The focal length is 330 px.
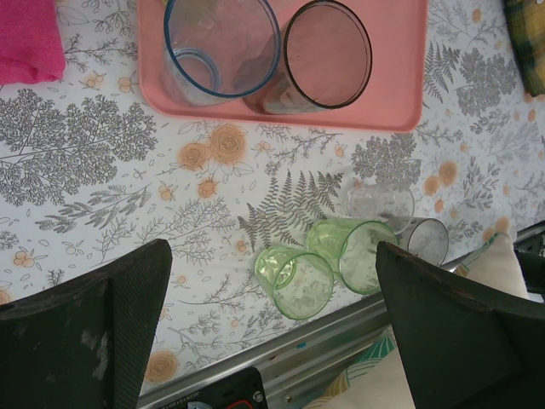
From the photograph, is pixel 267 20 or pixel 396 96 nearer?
pixel 267 20

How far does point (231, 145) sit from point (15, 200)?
8.55 inches

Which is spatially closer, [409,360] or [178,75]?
[409,360]

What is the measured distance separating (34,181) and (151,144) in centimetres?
11.2

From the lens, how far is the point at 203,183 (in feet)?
1.235

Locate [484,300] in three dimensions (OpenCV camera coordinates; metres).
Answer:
(0.052, 0.023, 0.080)

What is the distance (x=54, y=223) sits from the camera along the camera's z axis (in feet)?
1.057

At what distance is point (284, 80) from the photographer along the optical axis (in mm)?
259

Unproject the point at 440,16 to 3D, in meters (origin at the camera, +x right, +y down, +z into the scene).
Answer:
(0.255, -0.281, 0.492)

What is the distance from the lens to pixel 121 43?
329mm

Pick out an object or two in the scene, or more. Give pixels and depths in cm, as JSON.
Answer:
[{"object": "blue-rimmed tumbler", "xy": [217, 47], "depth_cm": 33.0}, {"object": "tray", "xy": [401, 94], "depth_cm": 47.2}, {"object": "smoky tumbler", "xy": [327, 54], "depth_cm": 30.3}]

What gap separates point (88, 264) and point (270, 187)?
21.6cm

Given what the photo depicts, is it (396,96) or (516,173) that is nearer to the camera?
(396,96)

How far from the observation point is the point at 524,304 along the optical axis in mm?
78

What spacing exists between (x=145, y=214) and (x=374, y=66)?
350mm

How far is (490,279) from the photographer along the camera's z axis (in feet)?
1.477

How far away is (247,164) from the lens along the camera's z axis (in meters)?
0.395

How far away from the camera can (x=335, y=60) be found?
0.300m
